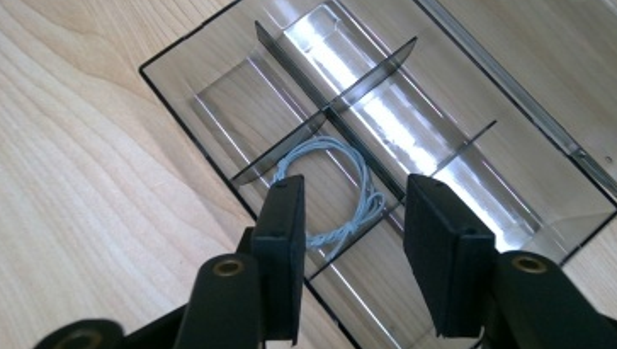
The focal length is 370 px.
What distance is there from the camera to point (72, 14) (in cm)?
22.5

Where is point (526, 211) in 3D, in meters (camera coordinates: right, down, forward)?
(0.118, 0.020, 0.194)

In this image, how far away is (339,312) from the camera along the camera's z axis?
187 mm

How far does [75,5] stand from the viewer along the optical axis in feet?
0.743

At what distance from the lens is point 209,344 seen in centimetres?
5.2

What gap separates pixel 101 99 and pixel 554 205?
25.9 cm

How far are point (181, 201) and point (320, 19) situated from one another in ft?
0.432

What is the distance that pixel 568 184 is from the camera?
196 mm

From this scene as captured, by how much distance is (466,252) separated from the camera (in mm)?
70

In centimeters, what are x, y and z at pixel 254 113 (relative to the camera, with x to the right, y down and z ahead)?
(-3.0, -3.4, 20.9)

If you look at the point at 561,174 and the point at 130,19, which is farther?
the point at 130,19

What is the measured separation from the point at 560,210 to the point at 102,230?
0.245 metres

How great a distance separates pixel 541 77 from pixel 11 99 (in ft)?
1.000

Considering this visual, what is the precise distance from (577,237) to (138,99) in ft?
0.827

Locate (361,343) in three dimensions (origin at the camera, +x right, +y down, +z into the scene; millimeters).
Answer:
(27, 85, 184)

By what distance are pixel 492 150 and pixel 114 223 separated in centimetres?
20.9

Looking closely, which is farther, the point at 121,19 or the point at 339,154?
the point at 121,19

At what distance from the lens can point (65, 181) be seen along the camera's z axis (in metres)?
0.204

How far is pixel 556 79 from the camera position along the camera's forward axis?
0.210 metres

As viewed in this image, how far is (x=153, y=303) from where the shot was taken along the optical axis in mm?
190
